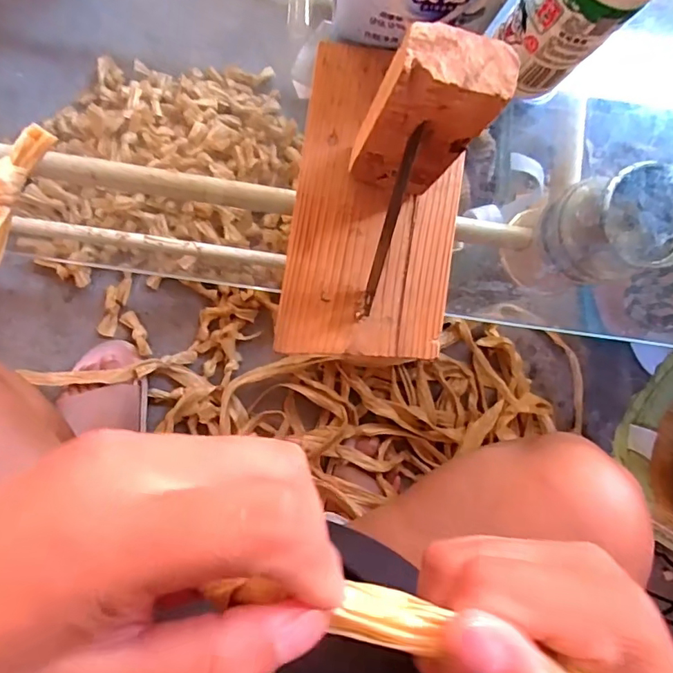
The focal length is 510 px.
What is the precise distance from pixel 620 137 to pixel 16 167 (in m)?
0.361

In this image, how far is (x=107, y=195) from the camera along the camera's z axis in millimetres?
661

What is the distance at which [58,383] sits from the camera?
2.157ft

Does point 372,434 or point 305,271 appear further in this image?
point 372,434

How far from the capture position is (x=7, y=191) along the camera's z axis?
262mm

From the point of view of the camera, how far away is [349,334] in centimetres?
26.8

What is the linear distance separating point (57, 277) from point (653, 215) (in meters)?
0.685

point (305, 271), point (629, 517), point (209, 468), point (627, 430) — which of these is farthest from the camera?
point (627, 430)

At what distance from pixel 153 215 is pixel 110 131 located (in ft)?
0.385

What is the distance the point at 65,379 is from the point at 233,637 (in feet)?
2.045

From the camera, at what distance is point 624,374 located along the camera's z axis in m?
0.843

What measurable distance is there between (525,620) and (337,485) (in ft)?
1.848

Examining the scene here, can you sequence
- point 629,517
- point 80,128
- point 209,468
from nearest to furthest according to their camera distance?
1. point 209,468
2. point 629,517
3. point 80,128

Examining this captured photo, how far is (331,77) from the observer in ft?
0.883

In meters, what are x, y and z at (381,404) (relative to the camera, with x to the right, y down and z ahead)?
(0.063, 0.096, 0.726)

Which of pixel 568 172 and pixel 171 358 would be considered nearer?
pixel 568 172

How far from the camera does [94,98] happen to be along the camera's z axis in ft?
2.312

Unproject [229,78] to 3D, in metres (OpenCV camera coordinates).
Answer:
(-0.155, -0.375, 0.739)

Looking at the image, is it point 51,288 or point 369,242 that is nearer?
point 369,242

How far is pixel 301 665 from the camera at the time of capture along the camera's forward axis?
0.683ft

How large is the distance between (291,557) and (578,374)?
79.5cm

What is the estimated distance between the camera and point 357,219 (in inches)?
10.60

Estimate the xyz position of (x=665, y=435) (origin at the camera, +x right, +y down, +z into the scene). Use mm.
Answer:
(395, 119, 620)
